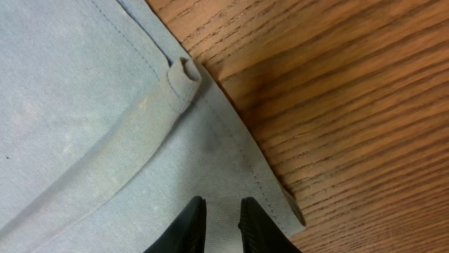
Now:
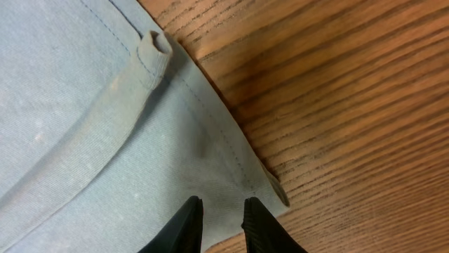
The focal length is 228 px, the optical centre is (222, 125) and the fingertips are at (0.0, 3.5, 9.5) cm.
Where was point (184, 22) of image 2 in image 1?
[208, 45]
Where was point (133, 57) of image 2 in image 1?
[162, 81]
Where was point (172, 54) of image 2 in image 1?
[201, 81]
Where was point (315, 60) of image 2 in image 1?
[332, 83]
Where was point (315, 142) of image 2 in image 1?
[331, 161]
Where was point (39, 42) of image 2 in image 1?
[74, 63]
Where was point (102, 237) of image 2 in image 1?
[121, 247]
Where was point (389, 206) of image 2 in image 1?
[406, 226]
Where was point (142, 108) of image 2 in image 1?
[169, 129]
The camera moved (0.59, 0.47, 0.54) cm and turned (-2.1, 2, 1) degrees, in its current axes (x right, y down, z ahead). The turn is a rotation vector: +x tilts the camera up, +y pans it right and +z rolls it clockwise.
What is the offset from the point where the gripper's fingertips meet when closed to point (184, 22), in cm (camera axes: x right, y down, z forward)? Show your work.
In image 1: (208, 45)
Lens distortion: small
With the camera's turn undone = (208, 45) rotated by (2.1, -2, -1) degrees = (198, 36)
Parallax in x = 198 - 184 = 14 px
Pixels from centre = 198 - 222 = -24 px
Depth = (focal length × move right - pixels from centre × move ahead) / parallax = (228 × 0.59 - (-24) × 0.54) / 14 = (134.52 - (-12.96)) / 14 = 147.48 / 14 = 10.5 cm
Right of the camera = (x - centre x) × depth / focal length = (184 - 222) × 10.5 / 228 = -1.8 cm
Down from the camera = (y - centre y) × depth / focal length = (22 - 125) × 10.5 / 228 = -4.7 cm
Offset = (right, down, depth) - fingertips = (-1.8, -4.7, 10.5) - (0.0, 3.5, 9.5) = (-1.8, -8.2, 1.0) cm
Between the fingers? no
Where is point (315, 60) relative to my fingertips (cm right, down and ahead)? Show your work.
In image 1: (332, 83)
Lens distortion: small
With the camera's turn undone = (332, 83) rotated by (2.1, -2, -1) degrees = (322, 73)
Parallax in y = 73 - 60 = 13 px
Pixels from centre = 73 - 125 = -52 px
Depth = (focal length × move down - pixels from centre × move ahead) / parallax = (228 × 0.47 - (-52) × 0.54) / 13 = (107.16 - (-28.08)) / 13 = 135.24 / 13 = 10.4 cm
Right of the camera = (x - centre x) × depth / focal length = (315 - 222) × 10.4 / 228 = 4.2 cm
Down from the camera = (y - centre y) × depth / focal length = (60 - 125) × 10.4 / 228 = -3.0 cm
Offset = (right, down, depth) - fingertips = (4.2, -3.0, 10.4) - (0.0, 3.5, 9.5) = (4.2, -6.5, 0.9) cm
Between the fingers? no
